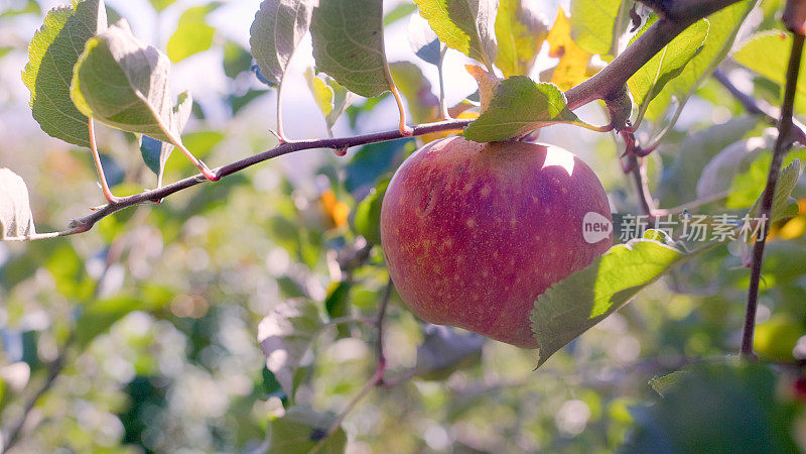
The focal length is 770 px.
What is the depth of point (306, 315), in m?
0.37
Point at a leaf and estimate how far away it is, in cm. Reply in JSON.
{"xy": [600, 291], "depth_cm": 24.5}
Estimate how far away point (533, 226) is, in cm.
26.4
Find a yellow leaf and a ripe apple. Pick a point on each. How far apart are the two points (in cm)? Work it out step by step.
Yellow leaf: pixel (566, 54), depth ≈ 32.1 cm
Ripe apple: pixel (490, 232), depth ≈ 26.4 cm
Gap in the image plane ≈ 8.3 cm
Depth gap = 32.1 − 26.4 = 5.7 cm
Straight-line distance = √(gap in the image plane² + depth gap²) = √(8.3² + 5.7²) = 10.1 cm
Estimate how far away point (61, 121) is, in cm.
27.0
